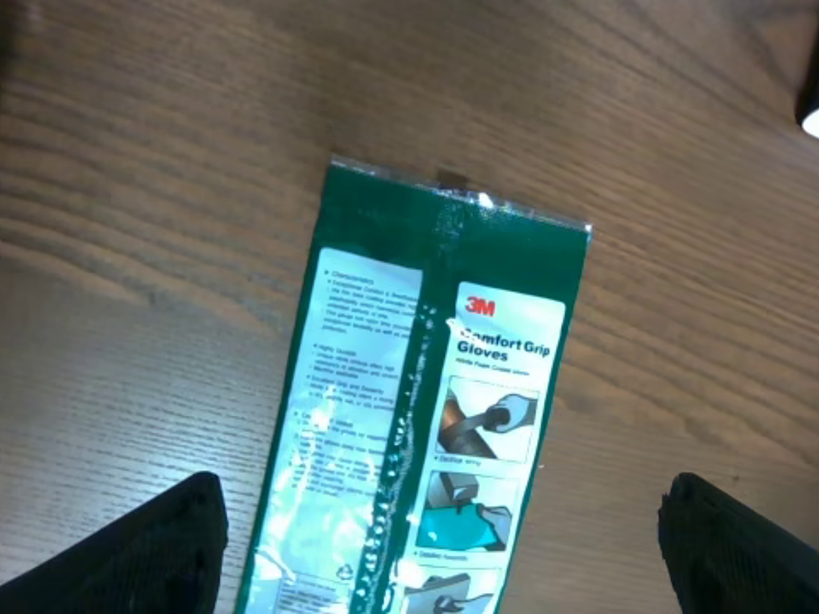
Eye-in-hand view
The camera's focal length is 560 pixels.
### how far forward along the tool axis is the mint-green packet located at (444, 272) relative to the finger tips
19 centimeters

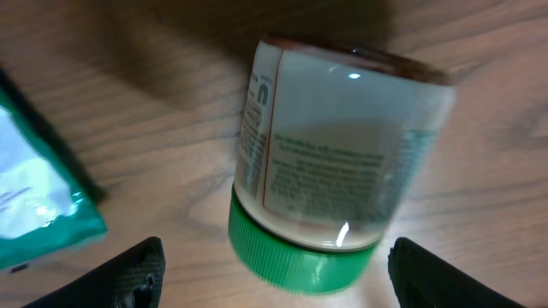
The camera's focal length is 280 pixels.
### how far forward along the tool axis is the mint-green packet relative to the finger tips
5 centimeters

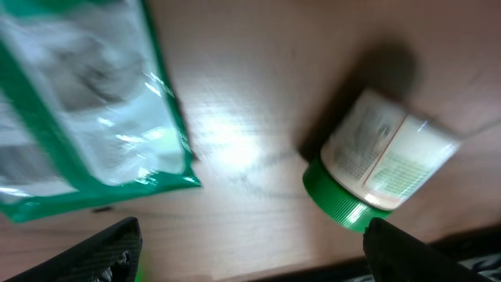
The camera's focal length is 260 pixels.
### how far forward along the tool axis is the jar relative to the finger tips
6 centimeters

